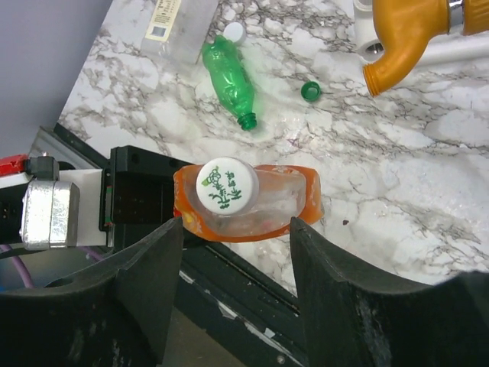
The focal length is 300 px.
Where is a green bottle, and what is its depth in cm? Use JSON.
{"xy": [231, 83], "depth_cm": 47.5}
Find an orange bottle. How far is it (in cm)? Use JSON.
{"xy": [230, 200], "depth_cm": 14.8}
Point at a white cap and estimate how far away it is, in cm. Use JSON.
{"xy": [228, 183], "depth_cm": 14.8}
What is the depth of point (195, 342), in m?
0.526
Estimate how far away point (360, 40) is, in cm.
31.3
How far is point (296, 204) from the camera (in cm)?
19.8
